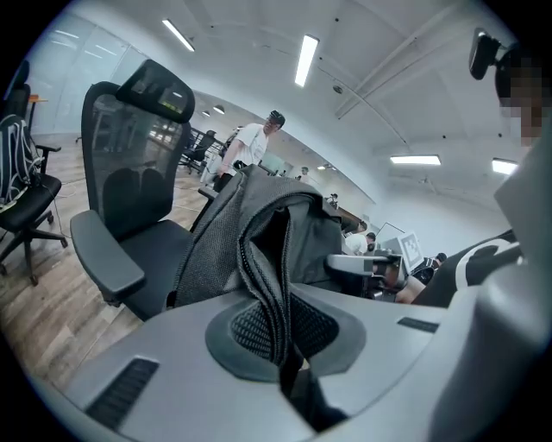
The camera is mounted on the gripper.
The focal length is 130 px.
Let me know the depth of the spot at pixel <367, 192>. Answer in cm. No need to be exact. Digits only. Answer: 366
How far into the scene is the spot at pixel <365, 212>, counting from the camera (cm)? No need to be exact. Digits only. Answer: 405
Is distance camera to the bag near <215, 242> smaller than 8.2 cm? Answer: No
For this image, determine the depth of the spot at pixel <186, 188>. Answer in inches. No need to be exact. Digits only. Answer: 83
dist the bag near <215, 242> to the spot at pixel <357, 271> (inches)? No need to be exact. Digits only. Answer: 9
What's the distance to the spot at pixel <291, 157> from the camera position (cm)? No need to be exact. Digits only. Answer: 416
